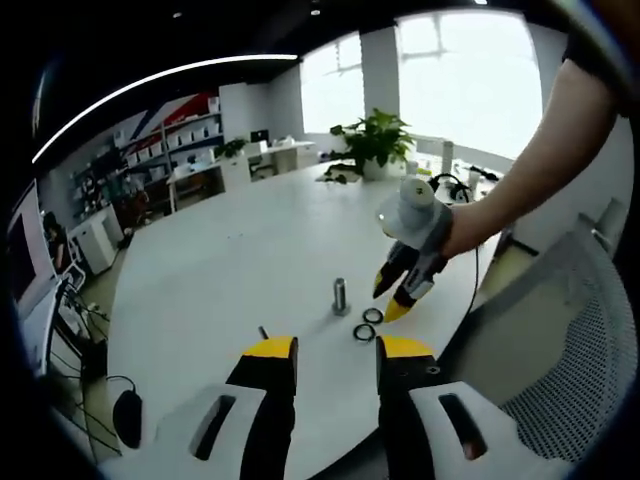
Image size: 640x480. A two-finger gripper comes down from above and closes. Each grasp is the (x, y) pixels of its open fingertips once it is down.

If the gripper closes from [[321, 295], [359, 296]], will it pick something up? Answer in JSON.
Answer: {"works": true}

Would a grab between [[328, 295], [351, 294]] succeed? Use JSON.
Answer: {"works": true}

